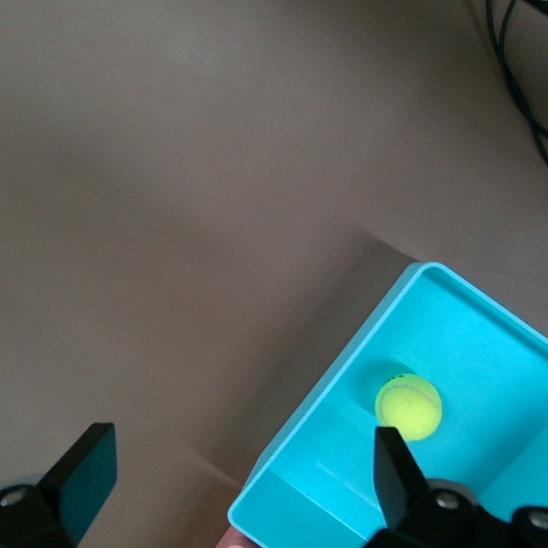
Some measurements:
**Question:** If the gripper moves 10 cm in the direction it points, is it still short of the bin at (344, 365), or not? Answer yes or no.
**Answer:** Yes.

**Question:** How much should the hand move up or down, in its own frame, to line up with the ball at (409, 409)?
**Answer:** Down: 9.5 cm.

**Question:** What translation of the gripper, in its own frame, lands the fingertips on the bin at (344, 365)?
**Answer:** Right: 7.0 cm / down: 4.4 cm / forward: 21.6 cm.

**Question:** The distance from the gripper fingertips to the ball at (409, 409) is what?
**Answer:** ~29.5 cm.

